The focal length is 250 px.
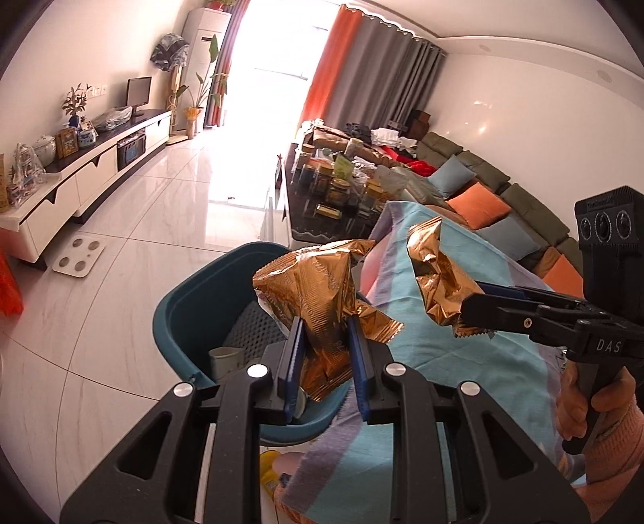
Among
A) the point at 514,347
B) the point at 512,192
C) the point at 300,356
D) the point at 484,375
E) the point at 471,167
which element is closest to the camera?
the point at 300,356

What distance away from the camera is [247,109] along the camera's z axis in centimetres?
284.5

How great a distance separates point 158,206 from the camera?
1225 millimetres

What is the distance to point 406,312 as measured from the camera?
20.8 cm

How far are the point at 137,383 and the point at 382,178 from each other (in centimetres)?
123.6

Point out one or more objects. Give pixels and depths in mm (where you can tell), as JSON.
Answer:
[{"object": "teal tablecloth", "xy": [463, 371], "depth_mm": 160}, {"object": "crumpled gold wrapper", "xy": [318, 290], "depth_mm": 120}, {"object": "teal bin", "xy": [193, 294], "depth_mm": 225}, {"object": "TV cabinet", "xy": [85, 177]}, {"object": "paper cup", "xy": [228, 357], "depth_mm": 234}]

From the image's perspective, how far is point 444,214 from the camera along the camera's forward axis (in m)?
1.528

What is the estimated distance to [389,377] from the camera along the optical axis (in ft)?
0.236

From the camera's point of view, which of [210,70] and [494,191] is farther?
[210,70]

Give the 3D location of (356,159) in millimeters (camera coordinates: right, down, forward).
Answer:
(184, -602, 1415)

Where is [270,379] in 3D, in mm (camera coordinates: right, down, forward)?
(-18, 40, 73)

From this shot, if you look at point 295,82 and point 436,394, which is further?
point 295,82

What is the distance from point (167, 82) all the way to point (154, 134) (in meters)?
0.845

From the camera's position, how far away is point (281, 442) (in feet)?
0.441

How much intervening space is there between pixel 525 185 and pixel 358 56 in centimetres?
249.3

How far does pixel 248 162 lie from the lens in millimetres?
2105

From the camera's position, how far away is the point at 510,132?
5.319ft

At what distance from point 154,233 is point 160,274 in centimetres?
31.5
